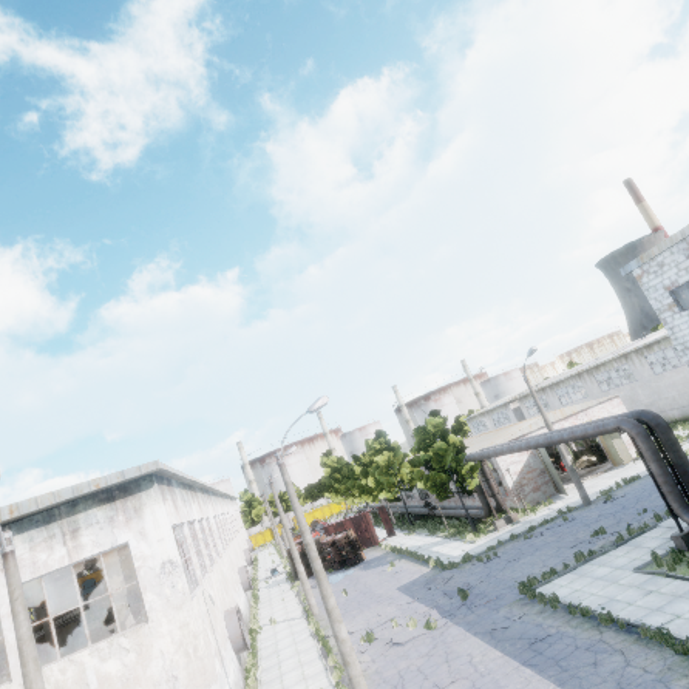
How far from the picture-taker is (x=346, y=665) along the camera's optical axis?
51.9 feet

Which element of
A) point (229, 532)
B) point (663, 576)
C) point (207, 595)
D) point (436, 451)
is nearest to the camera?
point (663, 576)

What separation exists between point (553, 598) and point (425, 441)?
17974 mm

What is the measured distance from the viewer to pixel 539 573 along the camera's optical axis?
23188 mm

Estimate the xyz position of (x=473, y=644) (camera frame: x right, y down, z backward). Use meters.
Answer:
(4.75, 11.19, -18.59)

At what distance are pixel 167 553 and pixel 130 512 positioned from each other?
1903mm

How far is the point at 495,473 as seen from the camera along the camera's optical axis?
59.0 m

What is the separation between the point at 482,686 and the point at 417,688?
2560 mm

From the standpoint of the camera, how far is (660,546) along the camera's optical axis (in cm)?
2096

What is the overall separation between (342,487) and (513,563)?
39.5 m

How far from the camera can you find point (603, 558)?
22.0 m

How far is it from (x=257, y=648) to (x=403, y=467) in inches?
951

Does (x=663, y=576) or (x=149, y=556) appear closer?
(x=149, y=556)

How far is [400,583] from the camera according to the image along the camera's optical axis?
30915mm

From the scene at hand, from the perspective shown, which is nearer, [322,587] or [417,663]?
[322,587]

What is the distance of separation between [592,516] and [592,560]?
7.39 meters

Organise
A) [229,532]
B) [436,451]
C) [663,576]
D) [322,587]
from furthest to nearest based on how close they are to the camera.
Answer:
[229,532] > [436,451] > [663,576] > [322,587]

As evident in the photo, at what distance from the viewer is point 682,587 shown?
55.2 ft

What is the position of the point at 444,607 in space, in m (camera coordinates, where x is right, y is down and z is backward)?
(4.67, 12.51, -23.65)

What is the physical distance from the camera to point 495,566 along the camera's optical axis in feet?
88.3

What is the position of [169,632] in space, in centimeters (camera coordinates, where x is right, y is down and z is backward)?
(-569, 934, -1591)

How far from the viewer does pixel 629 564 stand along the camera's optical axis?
20.3 m

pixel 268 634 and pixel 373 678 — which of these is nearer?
pixel 373 678
